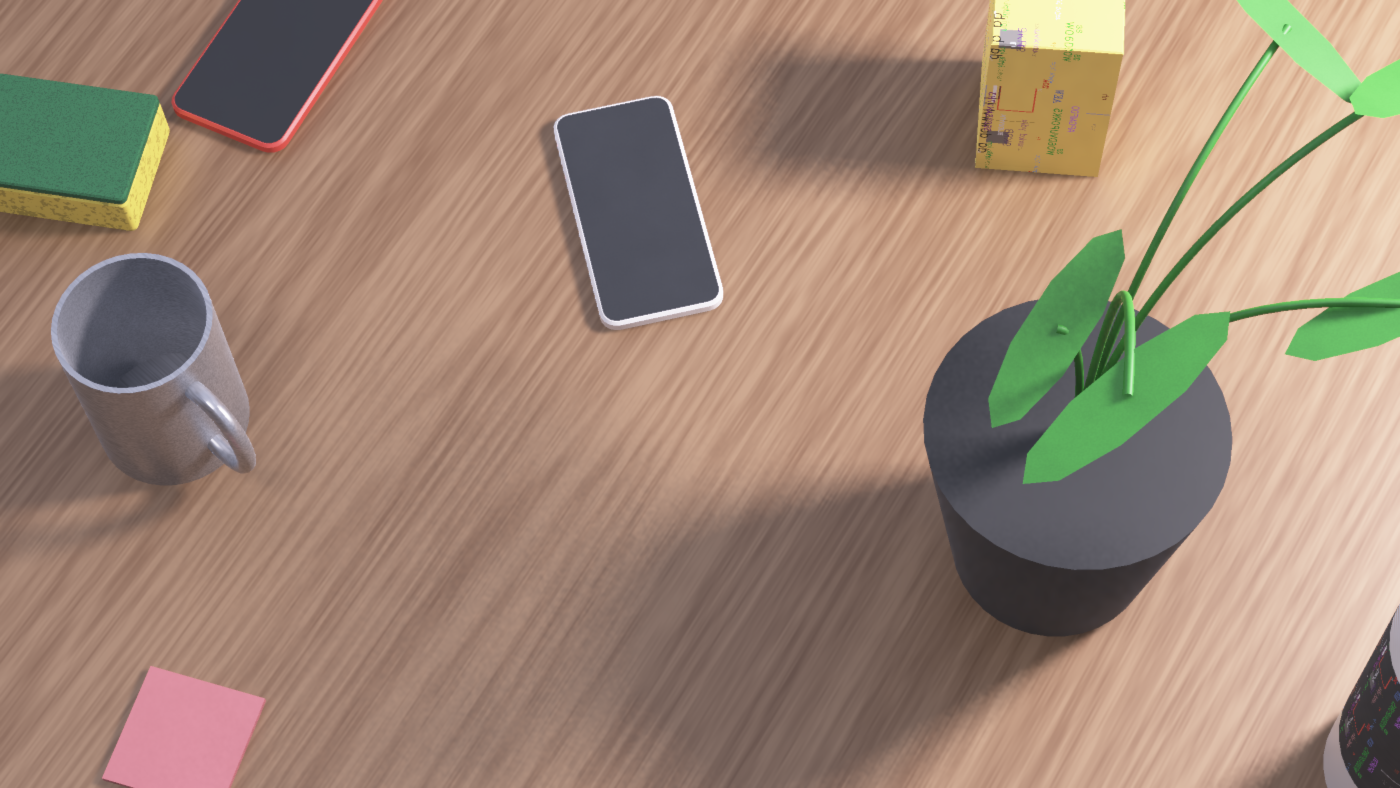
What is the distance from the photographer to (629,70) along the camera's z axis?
1.490 meters

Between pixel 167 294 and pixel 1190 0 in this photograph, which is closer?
pixel 167 294

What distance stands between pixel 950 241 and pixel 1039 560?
290 millimetres

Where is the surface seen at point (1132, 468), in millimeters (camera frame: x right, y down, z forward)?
(206, 35, 1213)

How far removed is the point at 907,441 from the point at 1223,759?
236mm

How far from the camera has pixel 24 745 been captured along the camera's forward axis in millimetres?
1302

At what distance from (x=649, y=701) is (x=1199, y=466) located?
0.999 ft

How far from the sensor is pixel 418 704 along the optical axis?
1.307 meters

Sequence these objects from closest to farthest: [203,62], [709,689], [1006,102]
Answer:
[709,689], [1006,102], [203,62]

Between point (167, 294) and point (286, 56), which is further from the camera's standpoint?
point (286, 56)

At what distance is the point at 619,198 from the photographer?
143.9 cm

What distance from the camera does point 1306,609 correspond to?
1.320 m

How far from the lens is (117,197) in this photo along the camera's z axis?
1416 millimetres

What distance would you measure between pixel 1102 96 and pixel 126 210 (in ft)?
1.781

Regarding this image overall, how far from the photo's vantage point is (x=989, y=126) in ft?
4.640

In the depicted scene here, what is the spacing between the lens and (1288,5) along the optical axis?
3.780 ft

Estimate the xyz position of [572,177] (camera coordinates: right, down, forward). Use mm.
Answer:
(-72, -123, 1447)
